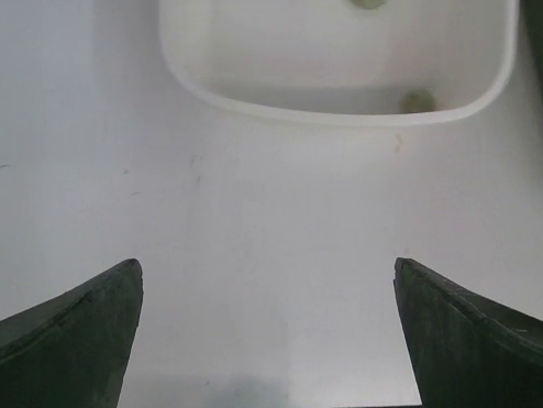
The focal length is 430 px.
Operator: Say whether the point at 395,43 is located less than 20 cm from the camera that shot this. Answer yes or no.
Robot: No
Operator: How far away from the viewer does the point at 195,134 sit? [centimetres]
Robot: Approx. 39.0 cm
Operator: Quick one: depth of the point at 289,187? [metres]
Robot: Approx. 0.387 m
